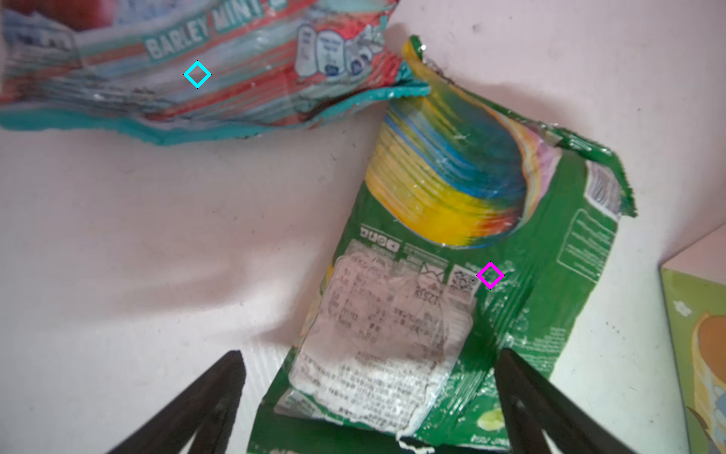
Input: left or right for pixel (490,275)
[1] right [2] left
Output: 1
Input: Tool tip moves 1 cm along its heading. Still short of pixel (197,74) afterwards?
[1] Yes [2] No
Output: 1
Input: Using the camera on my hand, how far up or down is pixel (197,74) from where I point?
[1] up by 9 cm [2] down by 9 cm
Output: 1
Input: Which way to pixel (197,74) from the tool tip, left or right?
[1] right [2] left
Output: 2
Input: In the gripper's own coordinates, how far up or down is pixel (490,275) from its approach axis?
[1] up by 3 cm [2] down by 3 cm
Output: 1
